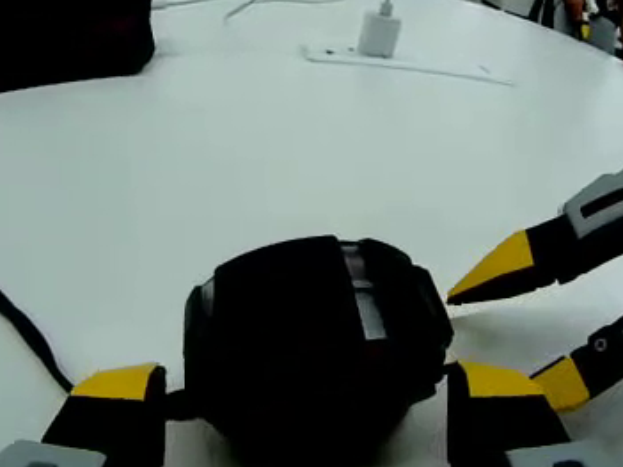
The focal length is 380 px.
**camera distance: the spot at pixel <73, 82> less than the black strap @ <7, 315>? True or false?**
False.

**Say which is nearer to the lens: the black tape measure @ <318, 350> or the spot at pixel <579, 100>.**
The black tape measure @ <318, 350>.

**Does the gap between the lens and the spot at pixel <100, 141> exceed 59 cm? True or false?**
False.

